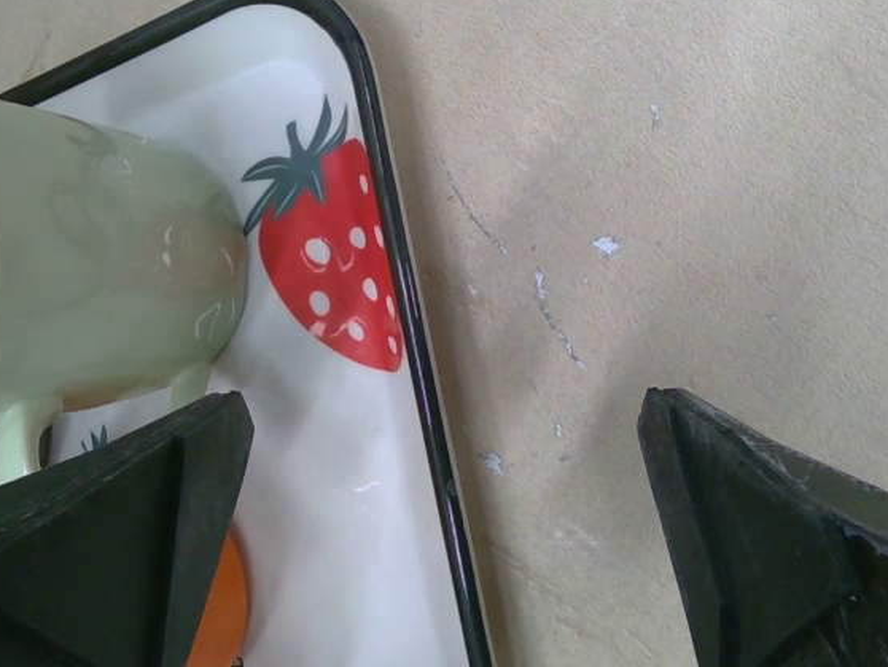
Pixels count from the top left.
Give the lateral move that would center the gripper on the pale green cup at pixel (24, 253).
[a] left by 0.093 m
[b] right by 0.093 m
a
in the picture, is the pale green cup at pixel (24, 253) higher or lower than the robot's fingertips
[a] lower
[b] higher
b
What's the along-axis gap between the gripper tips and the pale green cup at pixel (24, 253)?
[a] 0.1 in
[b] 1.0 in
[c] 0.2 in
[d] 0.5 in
b
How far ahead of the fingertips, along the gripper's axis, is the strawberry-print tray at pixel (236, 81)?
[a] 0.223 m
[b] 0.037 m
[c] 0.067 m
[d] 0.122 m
d
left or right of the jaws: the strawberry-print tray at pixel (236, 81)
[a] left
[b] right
a
